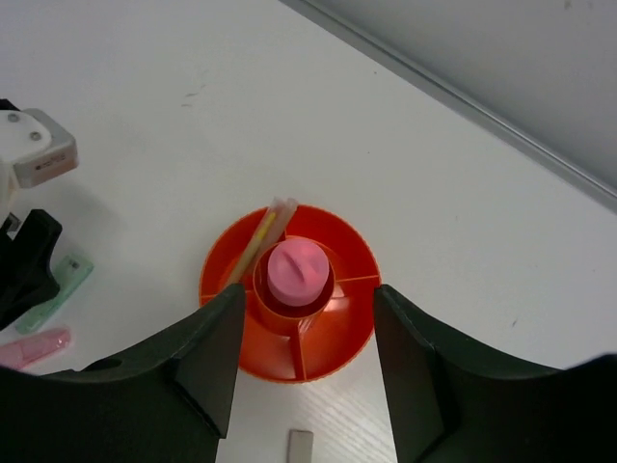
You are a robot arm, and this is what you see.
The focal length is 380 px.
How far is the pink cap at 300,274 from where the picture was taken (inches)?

9.7 inches

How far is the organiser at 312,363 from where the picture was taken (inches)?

11.8 inches

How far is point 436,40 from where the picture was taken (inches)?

20.8 inches

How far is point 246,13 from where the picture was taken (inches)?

21.4 inches

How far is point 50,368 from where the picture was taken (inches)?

13.6 inches

